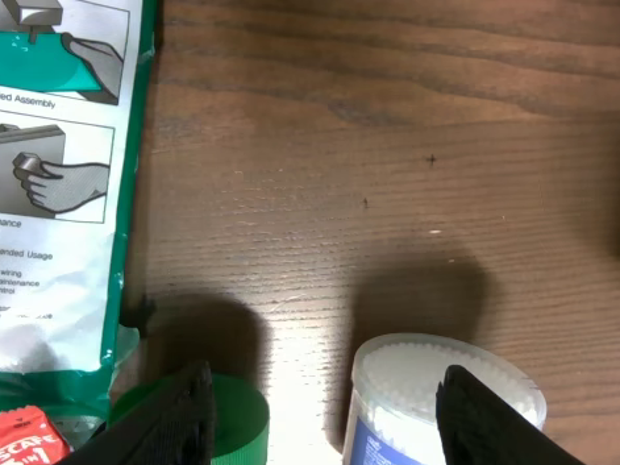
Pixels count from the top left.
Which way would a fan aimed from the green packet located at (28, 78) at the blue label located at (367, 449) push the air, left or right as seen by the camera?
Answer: right
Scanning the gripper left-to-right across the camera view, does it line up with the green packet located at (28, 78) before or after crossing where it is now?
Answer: before
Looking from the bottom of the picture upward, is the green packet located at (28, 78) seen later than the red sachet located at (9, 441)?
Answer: yes
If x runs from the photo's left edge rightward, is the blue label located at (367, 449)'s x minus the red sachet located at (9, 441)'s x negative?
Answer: no
